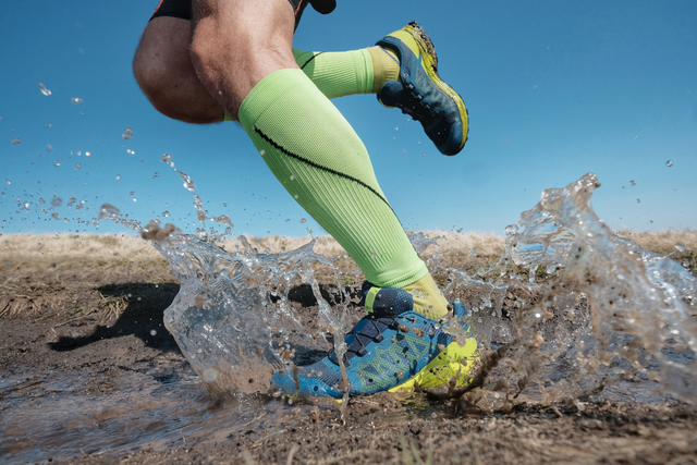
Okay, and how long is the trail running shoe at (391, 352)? In real life, the trail running shoe at (391, 352) is about 10.7 inches long.
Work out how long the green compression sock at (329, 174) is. The real-world length of the green compression sock at (329, 174) comes to approximately 12.5 inches.
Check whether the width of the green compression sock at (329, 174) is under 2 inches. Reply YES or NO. NO
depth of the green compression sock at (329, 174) From the lens, the green compression sock at (329, 174) is about 22.5 inches away.
